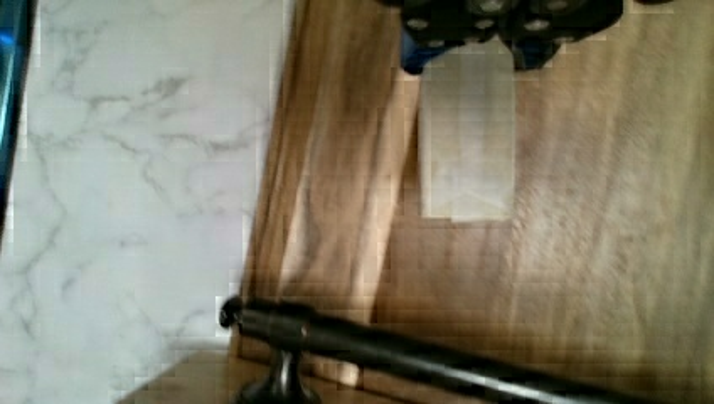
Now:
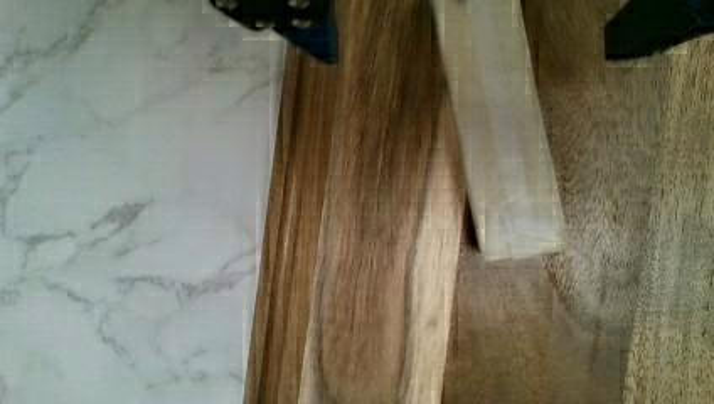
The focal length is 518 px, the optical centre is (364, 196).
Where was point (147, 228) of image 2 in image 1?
[186, 98]
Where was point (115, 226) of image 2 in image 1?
[161, 94]
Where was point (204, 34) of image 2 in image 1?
out of view
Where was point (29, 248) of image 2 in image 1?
[91, 107]
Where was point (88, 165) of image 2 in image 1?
[142, 47]
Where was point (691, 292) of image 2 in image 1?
[565, 163]
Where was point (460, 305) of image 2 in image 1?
[410, 164]
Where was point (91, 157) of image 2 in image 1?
[146, 40]
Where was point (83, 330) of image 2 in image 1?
[130, 172]
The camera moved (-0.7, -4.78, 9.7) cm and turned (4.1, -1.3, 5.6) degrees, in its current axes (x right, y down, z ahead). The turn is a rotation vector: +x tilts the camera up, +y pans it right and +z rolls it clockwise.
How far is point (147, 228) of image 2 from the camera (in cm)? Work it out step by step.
Same point in image 1: (186, 98)
Lens distortion: small
With the camera's turn undone = (186, 98) rotated by (-4.1, 1.3, -5.6) degrees = (194, 153)
Disparity in y = 153 - 228 = -75 px
Pixels from centre = 153 - 196 = -43 px
Depth = (focal length * move down - pixels from centre * move ahead) / disparity = (518 * (-4.78) - (-43) * 9.7) / (-75) = (-2476.04 - (-417.1)) / (-75) = -2058.94 / (-75) = 27.5 cm
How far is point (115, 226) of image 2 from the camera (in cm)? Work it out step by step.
Same point in image 1: (161, 94)
Lens distortion: small
With the camera's turn undone = (161, 94) rotated by (-4.1, 1.3, -5.6) degrees = (169, 152)
Disparity in y = 152 - 226 = -74 px
Pixels from centre = 152 - 196 = -44 px
Depth = (focal length * move down - pixels from centre * move ahead) / disparity = (518 * (-4.78) - (-44) * 9.7) / (-74) = (-2476.04 - (-426.8)) / (-74) = -2049.24 / (-74) = 27.7 cm
